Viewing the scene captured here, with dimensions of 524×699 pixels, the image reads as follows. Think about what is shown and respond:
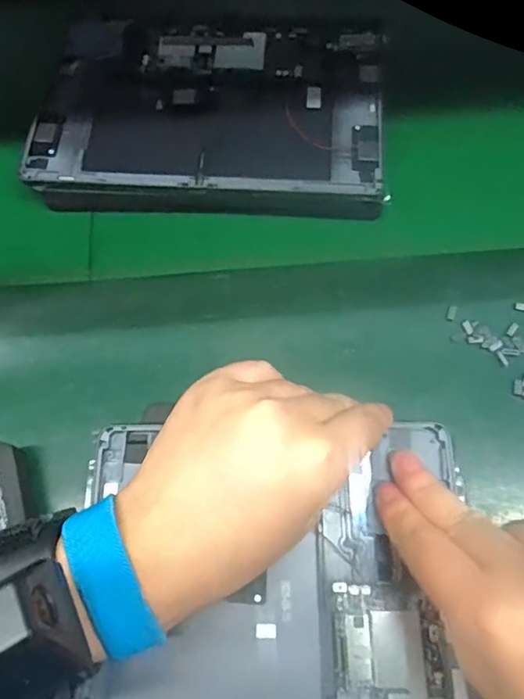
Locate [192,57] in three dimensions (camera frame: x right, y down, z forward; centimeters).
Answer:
(-5.5, -22.8, 43.0)

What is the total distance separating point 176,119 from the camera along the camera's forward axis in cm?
41.2

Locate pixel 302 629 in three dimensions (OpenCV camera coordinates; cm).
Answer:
(1.7, 12.1, 23.8)

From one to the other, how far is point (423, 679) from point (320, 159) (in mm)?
318

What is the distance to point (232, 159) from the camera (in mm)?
392

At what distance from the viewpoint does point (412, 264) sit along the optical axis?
37.0 centimetres

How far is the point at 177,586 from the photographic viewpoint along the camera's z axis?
0.636 ft

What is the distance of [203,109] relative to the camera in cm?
41.4

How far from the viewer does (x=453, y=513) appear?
8.73 inches

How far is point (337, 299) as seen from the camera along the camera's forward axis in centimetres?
36.4

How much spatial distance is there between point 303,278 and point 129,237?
0.444ft

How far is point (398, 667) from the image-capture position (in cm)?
23.0

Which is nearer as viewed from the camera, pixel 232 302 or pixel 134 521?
pixel 134 521

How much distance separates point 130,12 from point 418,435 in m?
0.41

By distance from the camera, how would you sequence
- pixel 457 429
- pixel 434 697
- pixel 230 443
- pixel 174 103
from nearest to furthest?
pixel 230 443 < pixel 434 697 < pixel 457 429 < pixel 174 103

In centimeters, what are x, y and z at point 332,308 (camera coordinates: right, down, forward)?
(4.7, -2.7, 36.3)

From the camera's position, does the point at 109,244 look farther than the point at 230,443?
Yes

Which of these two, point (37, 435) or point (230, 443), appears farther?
point (37, 435)

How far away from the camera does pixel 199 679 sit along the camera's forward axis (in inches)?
9.27

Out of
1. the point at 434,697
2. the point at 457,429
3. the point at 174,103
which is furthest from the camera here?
the point at 174,103

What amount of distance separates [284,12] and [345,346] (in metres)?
0.29

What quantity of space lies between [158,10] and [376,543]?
43.7 cm
